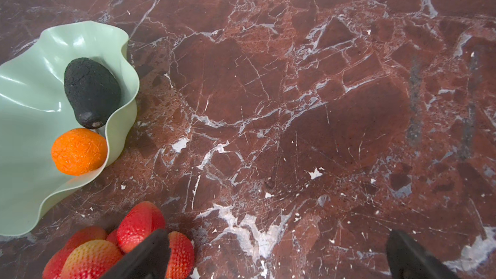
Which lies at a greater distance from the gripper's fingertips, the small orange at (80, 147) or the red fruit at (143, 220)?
the small orange
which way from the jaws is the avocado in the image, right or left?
left
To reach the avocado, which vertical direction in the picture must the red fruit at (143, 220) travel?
up
